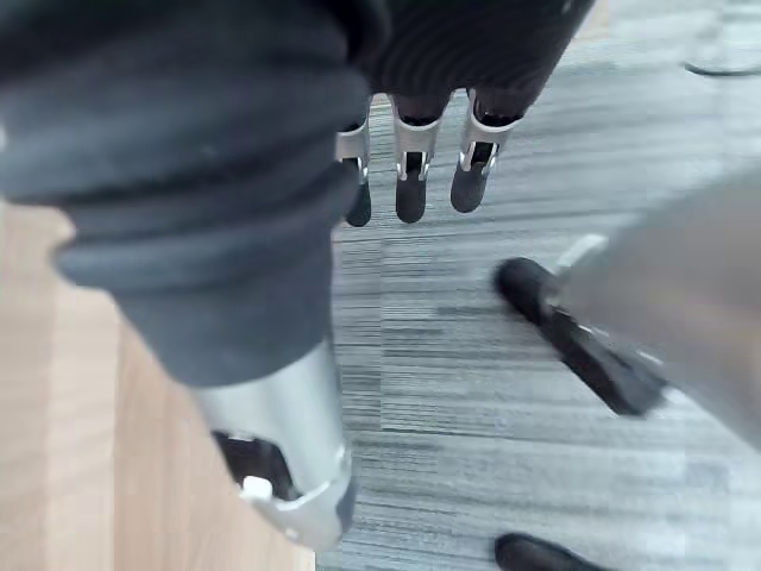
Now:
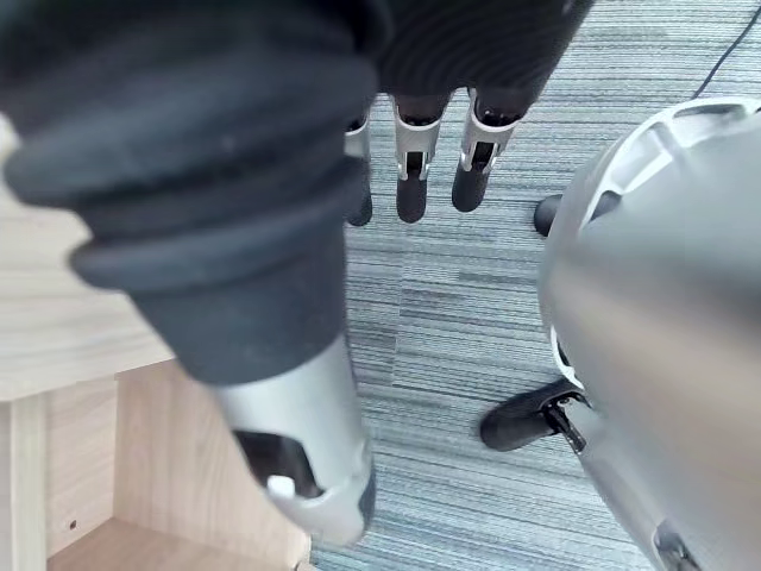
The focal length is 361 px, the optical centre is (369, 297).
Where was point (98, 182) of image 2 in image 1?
on the gripper
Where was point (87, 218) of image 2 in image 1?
on the gripper
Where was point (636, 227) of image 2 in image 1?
moved
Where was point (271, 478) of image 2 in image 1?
on the gripper
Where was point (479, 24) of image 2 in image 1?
on the gripper
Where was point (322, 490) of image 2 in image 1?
on the gripper
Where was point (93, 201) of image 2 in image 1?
on the gripper
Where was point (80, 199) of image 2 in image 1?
on the gripper
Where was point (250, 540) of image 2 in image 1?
out of view
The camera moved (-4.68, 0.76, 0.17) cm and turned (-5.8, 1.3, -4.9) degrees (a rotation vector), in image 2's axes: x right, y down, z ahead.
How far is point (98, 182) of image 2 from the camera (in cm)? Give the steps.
Match in image 1: it moves with the camera, so can't triangulate
Estimated depth: about 3.8 cm
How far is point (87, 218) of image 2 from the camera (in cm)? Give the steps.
Match in image 1: it moves with the camera, so can't triangulate
Estimated depth: about 4.1 cm
